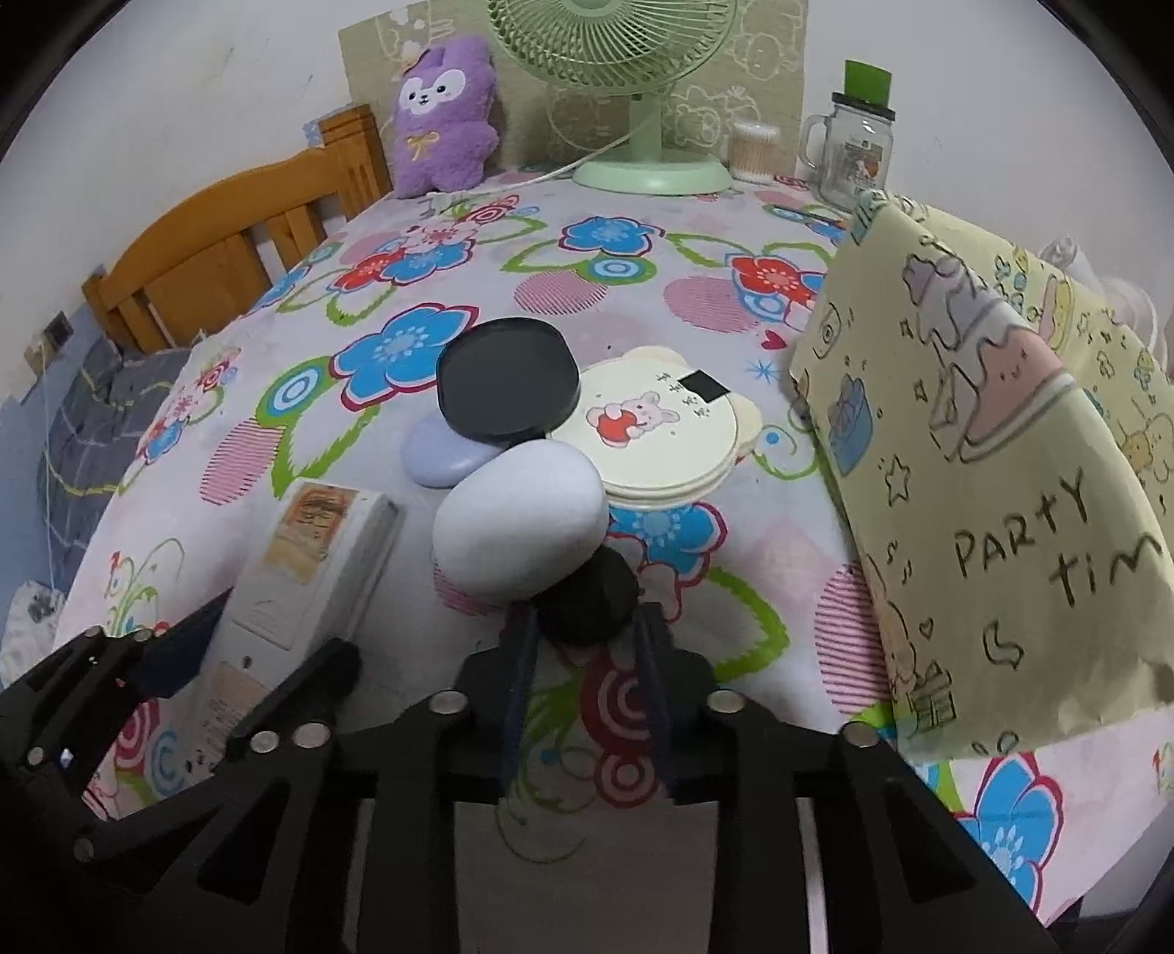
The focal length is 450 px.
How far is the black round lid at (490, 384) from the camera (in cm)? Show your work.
Real size ≈ 5.5 cm
Endpoints: (438, 396), (576, 365)
Apparent size = √((576 - 438)² + (396 - 365)²) = 141 px
Depth = focal length · real size / apparent size = 450 · 5.5 / 141 = 17.6 cm
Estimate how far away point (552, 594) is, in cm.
12.5
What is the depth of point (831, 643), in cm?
11.8
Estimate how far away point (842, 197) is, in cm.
34.4
